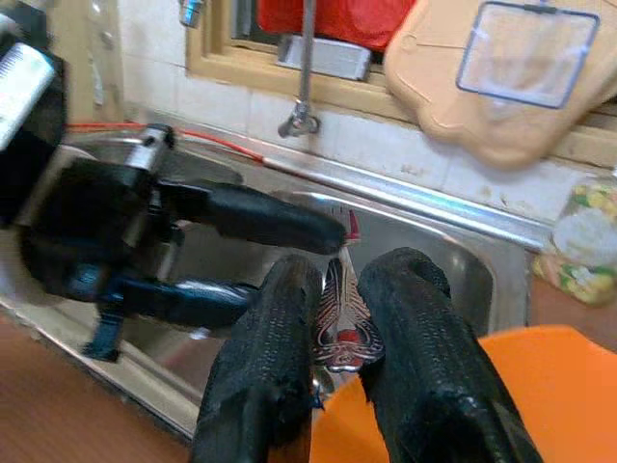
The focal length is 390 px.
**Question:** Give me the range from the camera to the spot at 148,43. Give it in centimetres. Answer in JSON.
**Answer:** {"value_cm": 79.0}

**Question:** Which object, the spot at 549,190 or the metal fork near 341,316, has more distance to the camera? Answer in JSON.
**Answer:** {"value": "spot at 549,190"}

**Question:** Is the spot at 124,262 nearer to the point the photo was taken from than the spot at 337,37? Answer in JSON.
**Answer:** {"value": true}

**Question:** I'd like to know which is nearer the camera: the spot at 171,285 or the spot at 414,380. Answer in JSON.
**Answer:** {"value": "spot at 414,380"}

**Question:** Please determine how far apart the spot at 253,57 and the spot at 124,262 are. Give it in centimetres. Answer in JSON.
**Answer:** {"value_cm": 66.5}

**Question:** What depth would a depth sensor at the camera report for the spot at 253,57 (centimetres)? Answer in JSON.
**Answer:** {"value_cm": 72.9}

